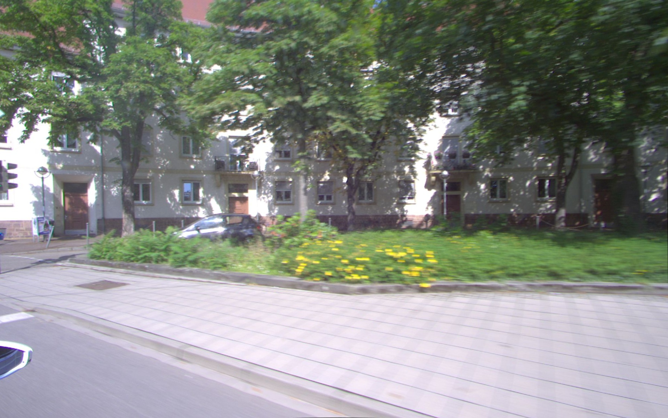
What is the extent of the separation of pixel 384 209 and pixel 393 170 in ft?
9.24

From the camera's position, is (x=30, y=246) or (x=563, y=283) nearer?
(x=563, y=283)

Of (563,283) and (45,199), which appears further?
(45,199)

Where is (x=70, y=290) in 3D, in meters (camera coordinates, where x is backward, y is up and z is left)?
(-7.07, -1.49, 5.45)

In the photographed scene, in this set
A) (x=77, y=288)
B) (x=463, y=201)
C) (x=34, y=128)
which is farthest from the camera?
(x=463, y=201)

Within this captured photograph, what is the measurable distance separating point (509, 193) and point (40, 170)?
27892 millimetres

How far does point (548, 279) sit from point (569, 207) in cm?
2095

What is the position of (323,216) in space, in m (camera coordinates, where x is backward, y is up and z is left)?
(-25.00, -0.07, 0.79)

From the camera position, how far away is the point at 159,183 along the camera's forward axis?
22276 millimetres

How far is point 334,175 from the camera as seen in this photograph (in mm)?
25066

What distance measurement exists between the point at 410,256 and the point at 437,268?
1.58ft

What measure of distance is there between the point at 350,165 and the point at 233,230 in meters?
10.1

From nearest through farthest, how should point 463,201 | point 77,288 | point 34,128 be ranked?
point 77,288 → point 34,128 → point 463,201

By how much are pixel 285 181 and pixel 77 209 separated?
13.0 meters

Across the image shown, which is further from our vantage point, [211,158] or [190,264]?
[211,158]

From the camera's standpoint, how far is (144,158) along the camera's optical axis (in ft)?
61.7

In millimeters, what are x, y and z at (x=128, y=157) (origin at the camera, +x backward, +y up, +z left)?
(-18251, 2985, 11026)

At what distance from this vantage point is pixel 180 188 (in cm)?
2274

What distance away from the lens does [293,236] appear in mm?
8521

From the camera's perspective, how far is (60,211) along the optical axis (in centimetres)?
2013

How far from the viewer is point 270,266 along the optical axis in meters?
7.14

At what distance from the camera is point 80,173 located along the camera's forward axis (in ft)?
66.9

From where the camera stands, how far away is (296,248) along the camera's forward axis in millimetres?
7859
